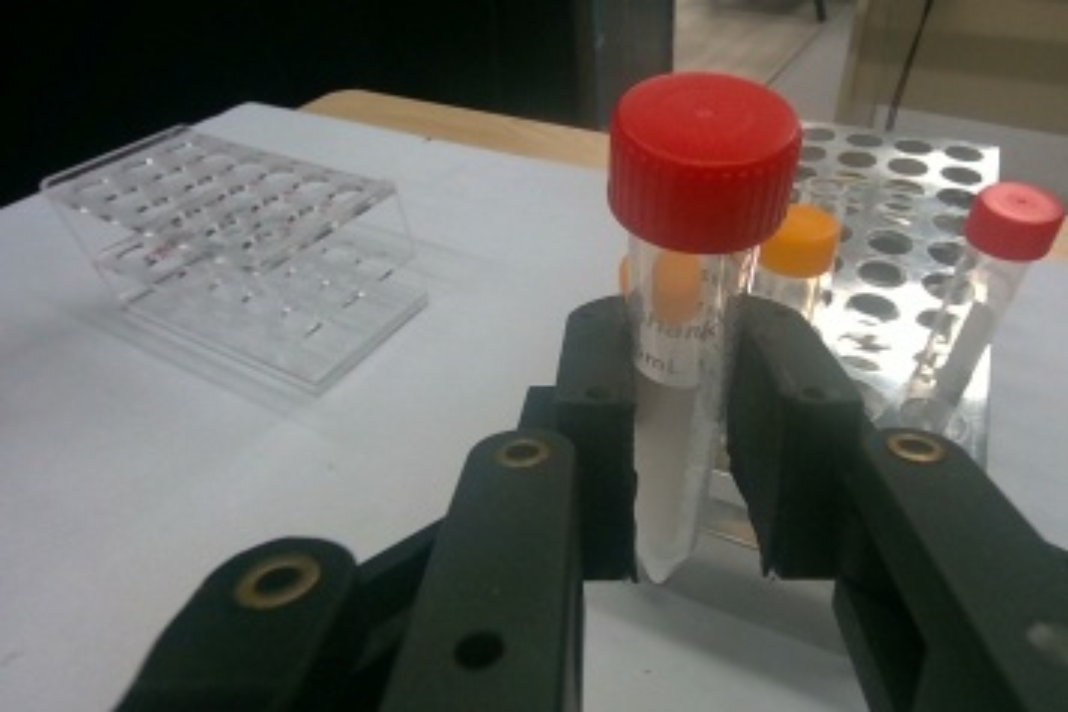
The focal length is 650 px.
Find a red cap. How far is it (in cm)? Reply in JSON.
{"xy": [707, 130], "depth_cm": 6.0}
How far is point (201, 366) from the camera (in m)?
0.322
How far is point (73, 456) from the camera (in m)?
0.280
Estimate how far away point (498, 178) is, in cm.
46.3
